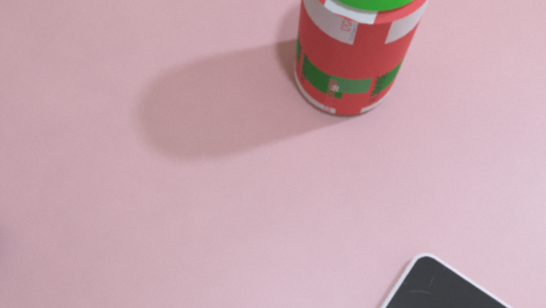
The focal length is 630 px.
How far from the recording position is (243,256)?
38.2 cm

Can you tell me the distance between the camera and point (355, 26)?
1.040 ft

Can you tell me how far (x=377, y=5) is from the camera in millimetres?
304

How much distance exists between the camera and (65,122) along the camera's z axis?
16.22 inches

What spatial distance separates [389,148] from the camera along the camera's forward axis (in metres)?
0.410

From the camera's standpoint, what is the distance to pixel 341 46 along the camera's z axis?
33.7 cm

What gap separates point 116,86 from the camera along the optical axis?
42.2cm

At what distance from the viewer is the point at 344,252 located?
0.384 m
